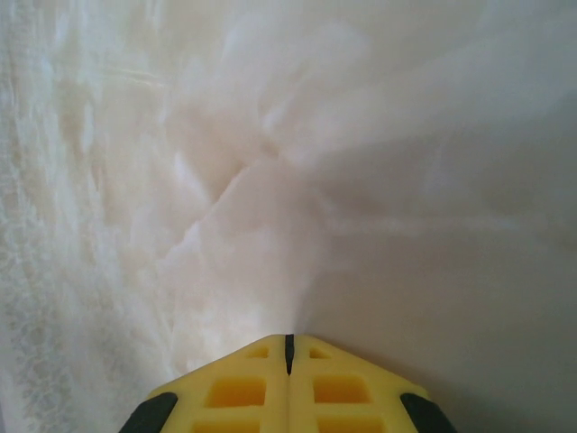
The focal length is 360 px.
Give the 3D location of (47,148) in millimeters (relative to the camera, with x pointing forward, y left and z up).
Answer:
(222, 153, 46)

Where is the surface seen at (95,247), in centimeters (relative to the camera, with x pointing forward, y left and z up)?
(18.8, 10.4, -1.5)

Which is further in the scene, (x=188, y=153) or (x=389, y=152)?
(x=188, y=153)

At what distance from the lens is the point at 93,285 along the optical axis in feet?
0.649

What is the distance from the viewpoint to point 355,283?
0.081 metres

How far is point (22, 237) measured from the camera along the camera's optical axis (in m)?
0.303

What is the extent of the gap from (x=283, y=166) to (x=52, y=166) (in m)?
0.196

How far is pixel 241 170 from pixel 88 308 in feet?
0.534

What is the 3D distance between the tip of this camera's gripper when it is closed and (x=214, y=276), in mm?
39

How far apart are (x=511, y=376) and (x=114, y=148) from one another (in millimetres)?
162

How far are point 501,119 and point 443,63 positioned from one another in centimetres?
1.5

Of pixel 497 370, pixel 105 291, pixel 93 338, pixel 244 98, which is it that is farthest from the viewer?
pixel 93 338

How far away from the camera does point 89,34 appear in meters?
0.159

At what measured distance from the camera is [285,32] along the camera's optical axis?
0.280 feet

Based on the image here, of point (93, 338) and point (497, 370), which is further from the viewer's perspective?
point (93, 338)

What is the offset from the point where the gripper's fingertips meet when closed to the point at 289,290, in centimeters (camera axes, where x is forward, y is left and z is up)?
(0.2, 0.0, 1.7)

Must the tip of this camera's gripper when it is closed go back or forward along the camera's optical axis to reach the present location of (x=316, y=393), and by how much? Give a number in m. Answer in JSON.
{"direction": "back", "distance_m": 0.022}

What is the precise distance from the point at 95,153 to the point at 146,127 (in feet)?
0.178

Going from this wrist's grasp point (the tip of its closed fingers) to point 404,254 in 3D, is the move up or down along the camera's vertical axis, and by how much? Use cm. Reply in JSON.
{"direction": "up", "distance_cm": 2.8}

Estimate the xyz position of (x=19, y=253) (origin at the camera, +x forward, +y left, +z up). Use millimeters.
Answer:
(317, 243, -30)

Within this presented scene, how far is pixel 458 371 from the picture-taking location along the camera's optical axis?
0.224 ft

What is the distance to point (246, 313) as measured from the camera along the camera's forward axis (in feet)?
0.359

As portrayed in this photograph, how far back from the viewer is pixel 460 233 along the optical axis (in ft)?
0.213

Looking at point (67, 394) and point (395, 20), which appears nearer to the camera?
point (395, 20)

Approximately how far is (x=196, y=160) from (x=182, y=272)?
0.043 m

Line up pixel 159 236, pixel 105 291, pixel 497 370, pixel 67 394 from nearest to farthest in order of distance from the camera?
pixel 497 370 → pixel 159 236 → pixel 105 291 → pixel 67 394

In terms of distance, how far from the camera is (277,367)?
73mm
